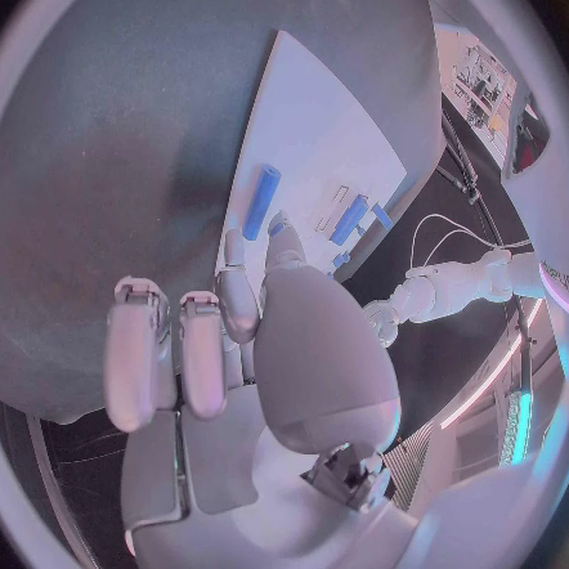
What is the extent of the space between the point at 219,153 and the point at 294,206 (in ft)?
0.301

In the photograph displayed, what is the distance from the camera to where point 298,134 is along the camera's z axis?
0.107m

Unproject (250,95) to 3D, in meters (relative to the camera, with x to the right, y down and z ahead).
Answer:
(-0.017, -0.084, 0.073)

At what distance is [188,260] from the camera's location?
0.132m

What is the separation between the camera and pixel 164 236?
0.100 metres

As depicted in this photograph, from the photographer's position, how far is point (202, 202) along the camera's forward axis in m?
0.104

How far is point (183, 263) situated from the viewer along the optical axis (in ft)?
0.426

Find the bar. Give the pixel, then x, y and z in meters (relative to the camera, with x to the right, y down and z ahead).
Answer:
(261, 200), at (-0.015, -0.047, 0.114)

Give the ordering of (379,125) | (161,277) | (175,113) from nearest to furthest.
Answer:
(175,113) < (161,277) < (379,125)

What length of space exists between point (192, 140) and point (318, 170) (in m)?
0.114

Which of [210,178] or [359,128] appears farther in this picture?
[359,128]

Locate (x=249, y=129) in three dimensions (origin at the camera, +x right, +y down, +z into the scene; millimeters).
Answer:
(-20, -73, 84)

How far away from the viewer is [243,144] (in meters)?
0.090

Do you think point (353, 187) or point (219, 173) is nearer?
point (219, 173)

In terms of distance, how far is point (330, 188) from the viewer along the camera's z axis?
0.178 metres

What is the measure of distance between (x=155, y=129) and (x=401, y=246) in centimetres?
86.8

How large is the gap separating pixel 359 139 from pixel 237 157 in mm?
133

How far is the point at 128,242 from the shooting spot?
0.082 meters
